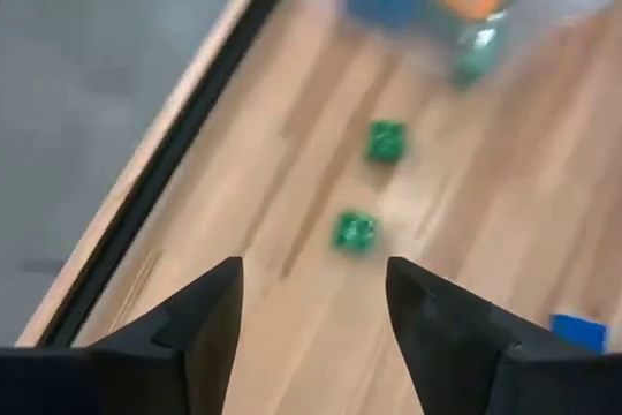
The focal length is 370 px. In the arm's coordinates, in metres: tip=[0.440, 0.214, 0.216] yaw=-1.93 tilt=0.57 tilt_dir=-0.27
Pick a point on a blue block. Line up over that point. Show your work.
Blue block: pixel (583, 332)
Spot straight below the gripper: (313, 286)
Gap right in the image ≈ 0.228 m
Gap up in the image ≈ -0.041 m
Image right, in the arm's axes = (cos(yaw), sin(yaw)) = (cos(-1.93), sin(-1.93)) = (-0.352, -0.936)
Image up, in the arm's axes = (-sin(yaw), cos(yaw)) = (0.936, -0.352)
Move = gap right * image right + gap up * image up = 0.228 * (-0.352, -0.936) + (-0.041) * (0.936, -0.352) = (-0.119, -0.199) m
New position = tip + move = (0.440, 0.214) + (-0.119, -0.199) = (0.321, 0.015) m
Length of the move = sqrt((-0.119)^2 + (-0.199)^2) = 0.232 m
Lined up before moving (within 0.02 m)? 0.232 >= 0.02, so no
